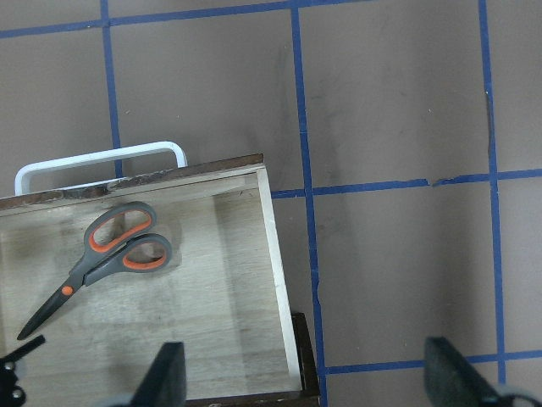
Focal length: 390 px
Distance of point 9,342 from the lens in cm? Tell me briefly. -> Point 9,342 is at a depth of 40.8 cm.
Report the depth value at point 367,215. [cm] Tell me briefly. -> Point 367,215 appears at a camera distance of 51.3 cm.
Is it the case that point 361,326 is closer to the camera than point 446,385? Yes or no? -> no
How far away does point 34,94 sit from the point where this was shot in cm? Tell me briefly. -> Measured from the camera, point 34,94 is 51.1 cm away.
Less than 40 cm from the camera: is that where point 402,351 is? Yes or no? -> no
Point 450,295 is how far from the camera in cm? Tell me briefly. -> Point 450,295 sits 51.5 cm from the camera.
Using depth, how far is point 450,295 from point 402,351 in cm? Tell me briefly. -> As the crow flies, point 450,295 to point 402,351 is 9.8 cm.
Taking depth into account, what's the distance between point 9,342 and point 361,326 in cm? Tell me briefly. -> The distance of point 9,342 from point 361,326 is about 40.9 cm.
